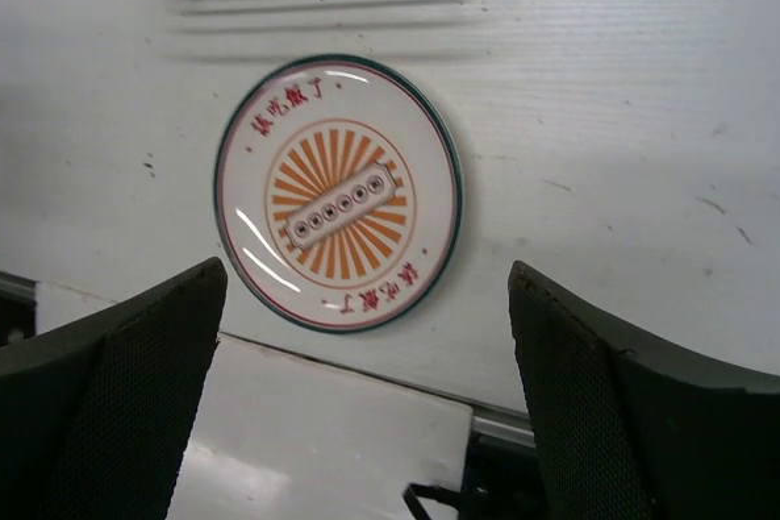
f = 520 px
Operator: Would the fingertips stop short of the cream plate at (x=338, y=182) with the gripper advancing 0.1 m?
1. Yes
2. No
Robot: 1
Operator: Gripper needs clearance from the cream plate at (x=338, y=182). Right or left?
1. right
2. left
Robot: 1
